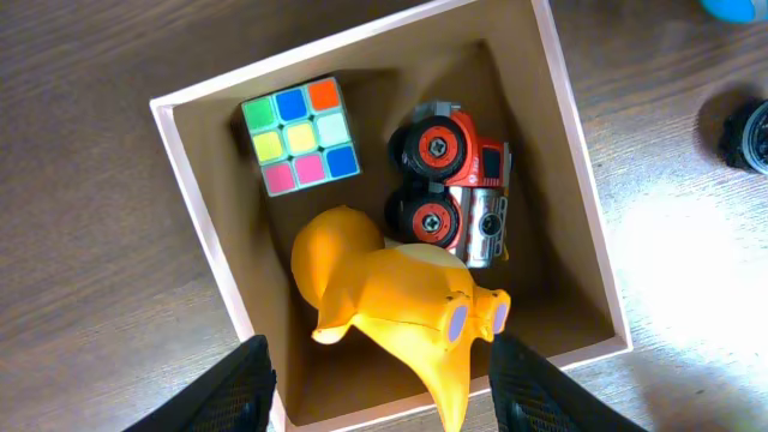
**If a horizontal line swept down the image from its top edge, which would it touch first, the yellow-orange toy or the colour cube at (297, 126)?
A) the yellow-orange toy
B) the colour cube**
B

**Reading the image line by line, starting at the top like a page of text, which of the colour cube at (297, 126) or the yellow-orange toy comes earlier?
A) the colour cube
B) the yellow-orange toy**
A

